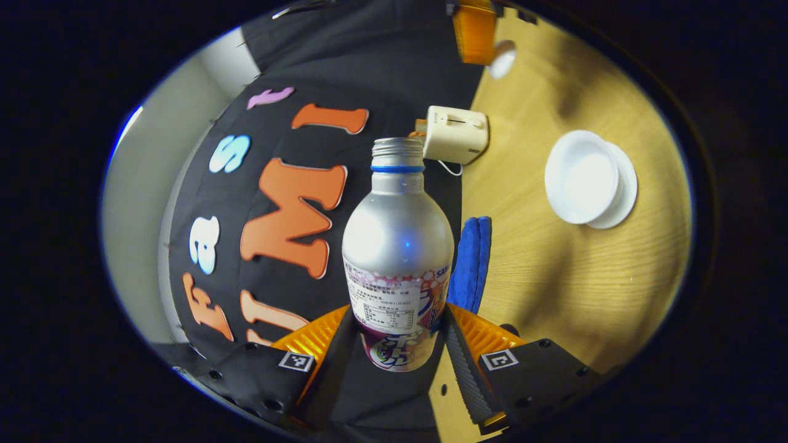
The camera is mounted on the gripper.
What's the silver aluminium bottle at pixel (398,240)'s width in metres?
approx. 0.055 m

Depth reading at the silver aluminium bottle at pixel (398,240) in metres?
approx. 0.083 m

